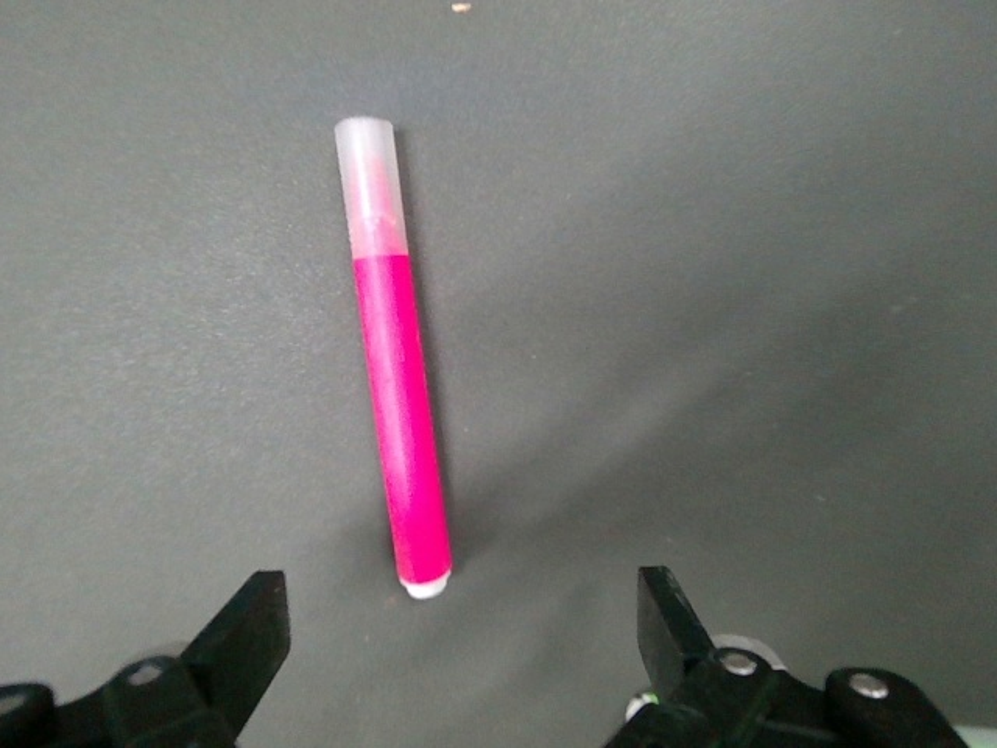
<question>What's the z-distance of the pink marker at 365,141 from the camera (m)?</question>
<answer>Maybe 0.162 metres.</answer>
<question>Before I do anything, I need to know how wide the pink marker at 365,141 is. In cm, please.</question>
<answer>Approximately 1.6 centimetres.</answer>
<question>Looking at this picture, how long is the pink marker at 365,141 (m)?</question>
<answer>Estimated 0.137 metres.</answer>
